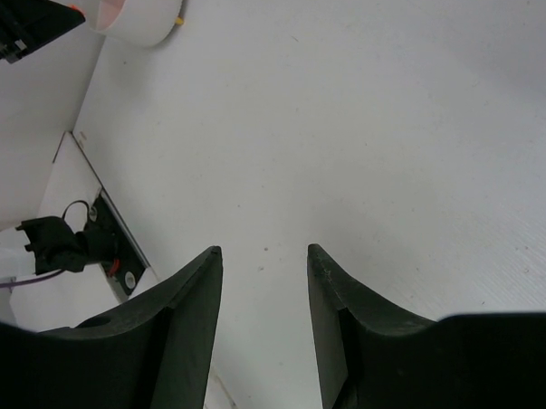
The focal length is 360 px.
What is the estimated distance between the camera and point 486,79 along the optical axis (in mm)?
296

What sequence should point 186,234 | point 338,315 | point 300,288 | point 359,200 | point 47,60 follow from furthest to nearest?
point 47,60
point 186,234
point 300,288
point 359,200
point 338,315

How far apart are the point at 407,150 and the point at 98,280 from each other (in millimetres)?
647

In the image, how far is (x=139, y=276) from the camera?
0.62 m

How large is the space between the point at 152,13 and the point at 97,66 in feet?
0.88

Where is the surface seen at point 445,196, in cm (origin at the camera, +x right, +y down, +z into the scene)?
(15.6, -0.7, 32.0)

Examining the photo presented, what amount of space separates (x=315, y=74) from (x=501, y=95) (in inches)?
7.29

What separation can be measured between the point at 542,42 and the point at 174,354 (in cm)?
34.1

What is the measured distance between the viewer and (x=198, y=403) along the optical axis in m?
0.10

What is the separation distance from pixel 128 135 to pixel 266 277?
375 millimetres

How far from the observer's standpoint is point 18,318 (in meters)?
1.02

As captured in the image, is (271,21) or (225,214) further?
(225,214)

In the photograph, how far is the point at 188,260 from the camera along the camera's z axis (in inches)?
21.45

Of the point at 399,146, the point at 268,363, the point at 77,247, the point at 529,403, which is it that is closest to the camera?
the point at 529,403

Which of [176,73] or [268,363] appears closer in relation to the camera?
[268,363]

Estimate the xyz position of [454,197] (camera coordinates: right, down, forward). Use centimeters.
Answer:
(16.1, -0.6, 31.6)

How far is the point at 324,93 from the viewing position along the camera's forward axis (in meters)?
0.39

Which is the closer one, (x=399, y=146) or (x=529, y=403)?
(x=529, y=403)

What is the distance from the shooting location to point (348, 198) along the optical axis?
379mm

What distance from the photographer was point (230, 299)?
0.49m

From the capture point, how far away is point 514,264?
0.949 ft

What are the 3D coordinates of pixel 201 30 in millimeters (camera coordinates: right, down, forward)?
(-101, -248, 508)

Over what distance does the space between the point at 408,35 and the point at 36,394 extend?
378mm
